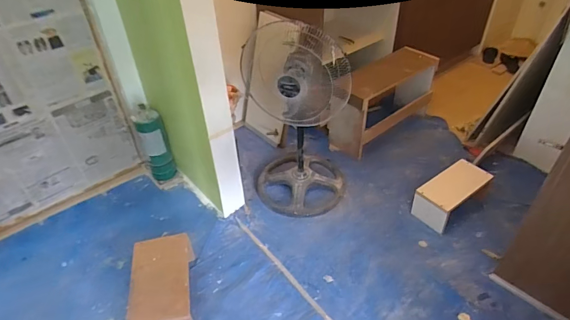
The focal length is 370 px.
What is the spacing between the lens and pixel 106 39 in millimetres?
1791

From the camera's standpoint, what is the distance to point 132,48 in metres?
1.852

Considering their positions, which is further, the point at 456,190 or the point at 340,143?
the point at 340,143

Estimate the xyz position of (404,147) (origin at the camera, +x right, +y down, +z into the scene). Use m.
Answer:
(0.694, -0.073, 2.157)

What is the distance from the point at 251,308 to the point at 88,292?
0.704 meters

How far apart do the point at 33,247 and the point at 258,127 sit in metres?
1.365

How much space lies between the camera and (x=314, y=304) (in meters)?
1.500

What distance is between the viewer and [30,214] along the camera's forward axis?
1.903 meters

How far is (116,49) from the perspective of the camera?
6.022 feet

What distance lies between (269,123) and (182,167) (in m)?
0.593

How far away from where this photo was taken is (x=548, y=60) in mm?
1831

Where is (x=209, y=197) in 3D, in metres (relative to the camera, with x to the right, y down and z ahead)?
(-0.400, 0.198, 1.967)

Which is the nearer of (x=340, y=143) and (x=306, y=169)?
(x=306, y=169)

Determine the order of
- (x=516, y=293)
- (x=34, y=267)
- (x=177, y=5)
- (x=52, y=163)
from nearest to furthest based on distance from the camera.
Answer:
1. (x=177, y=5)
2. (x=516, y=293)
3. (x=34, y=267)
4. (x=52, y=163)

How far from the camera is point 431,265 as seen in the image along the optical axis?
5.308 ft

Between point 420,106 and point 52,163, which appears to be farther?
point 420,106

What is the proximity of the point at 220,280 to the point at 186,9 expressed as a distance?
1.103 meters

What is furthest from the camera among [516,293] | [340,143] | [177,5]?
[340,143]

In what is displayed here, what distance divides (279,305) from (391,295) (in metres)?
0.461

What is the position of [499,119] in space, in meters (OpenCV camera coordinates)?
(1.172, -0.221, 2.033)

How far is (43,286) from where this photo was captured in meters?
1.608

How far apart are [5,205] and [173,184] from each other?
780 millimetres

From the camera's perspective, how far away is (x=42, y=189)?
187.8 centimetres
